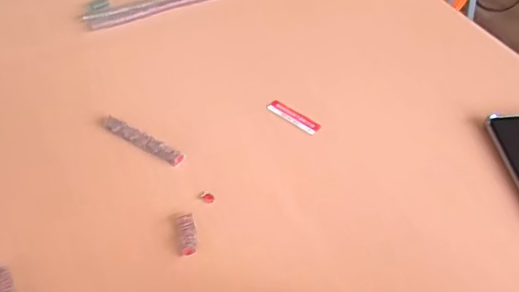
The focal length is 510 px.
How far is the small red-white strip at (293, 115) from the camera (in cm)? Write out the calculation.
Edge pixels: (269, 103), (317, 131)
True size ≈ 6.7 cm
Size in pixels = sqrt((317 - 269)^2 + (131 - 103)^2) = 56 px
Depth = focal length * true size / size in pixels = 510 * 6.7 / 56 = 61.0 cm
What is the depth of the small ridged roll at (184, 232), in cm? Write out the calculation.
Edge pixels: (183, 214), (189, 255)
True size ≈ 4.1 cm
Size in pixels = sqrt((189 - 183)^2 + (255 - 214)^2) = 41 px
Depth = focal length * true size / size in pixels = 510 * 4.1 / 41 = 51.0 cm
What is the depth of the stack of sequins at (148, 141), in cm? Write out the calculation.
Edge pixels: (101, 119), (182, 160)
True size ≈ 10.2 cm
Size in pixels = sqrt((182 - 101)^2 + (160 - 119)^2) = 91 px
Depth = focal length * true size / size in pixels = 510 * 10.2 / 91 = 57.2 cm
